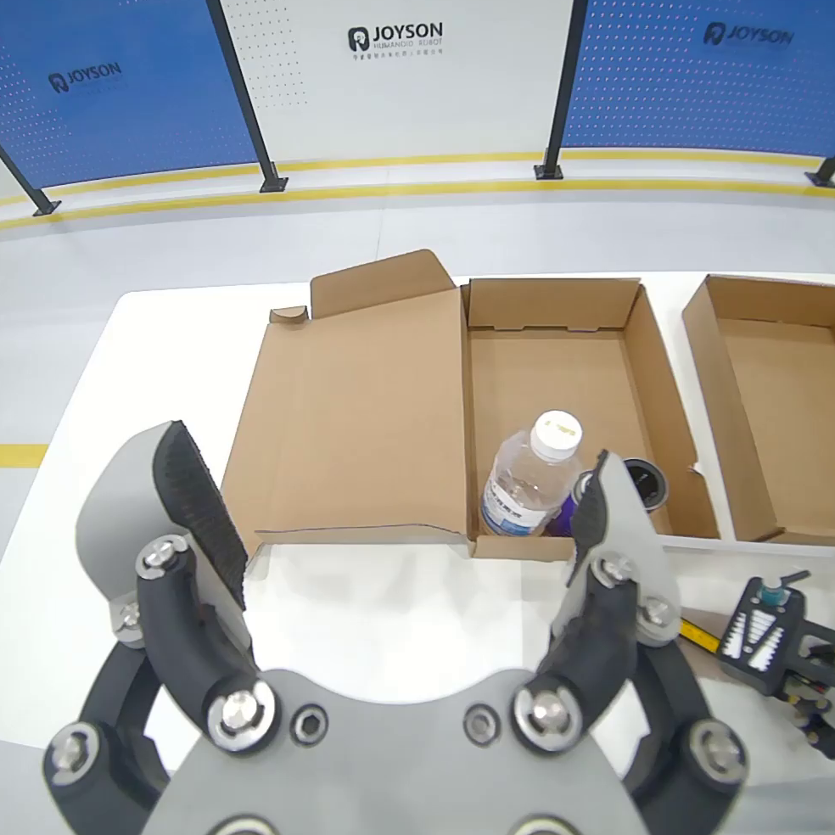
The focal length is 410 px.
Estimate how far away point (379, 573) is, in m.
0.41
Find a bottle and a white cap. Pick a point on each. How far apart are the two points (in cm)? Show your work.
Bottle: pixel (535, 471), depth: about 28.7 cm
White cap: pixel (557, 434), depth: about 26.3 cm
Difference across the image: about 2.7 cm
Depth difference = 28.7 - 26.3 = 2.4 cm
Total distance = sqrt(difference across the image^2 + depth difference^2) = sqrt(2.7^2 + 2.4^2) = 3.6 cm
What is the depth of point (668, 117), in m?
1.87
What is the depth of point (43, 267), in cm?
200.7
